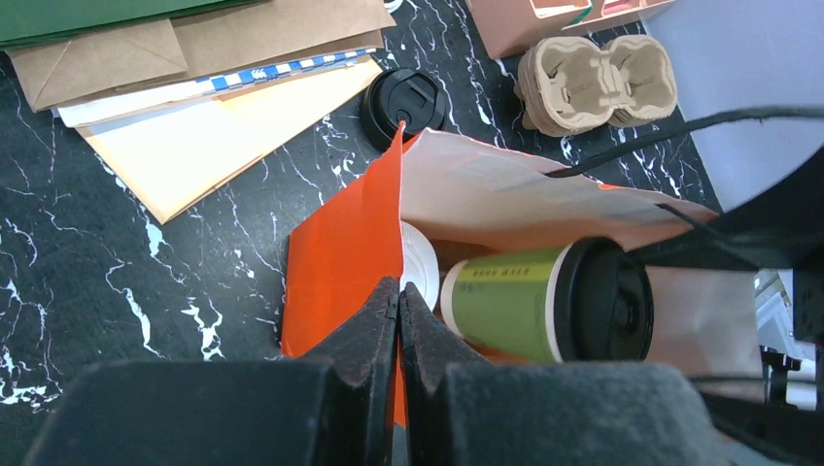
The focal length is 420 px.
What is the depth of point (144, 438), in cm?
3.0
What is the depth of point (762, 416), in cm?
16.4
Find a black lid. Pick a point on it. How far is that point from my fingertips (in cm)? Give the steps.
Where the fingertips would meet: at (397, 287), depth ≈ 14.9 cm
Black lid: at (404, 97), depth ≈ 42.1 cm
Forward = object depth - fingertip depth = 42.1 - 14.9 = 27.2 cm
Right of the fingertips ≈ 0.3 cm
Down from the fingertips ≈ -15.8 cm
Distance = √(forward² + right² + down²) = √(27.2² + 0.3² + (-15.8)²) = 31.5 cm
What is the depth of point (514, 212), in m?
0.26
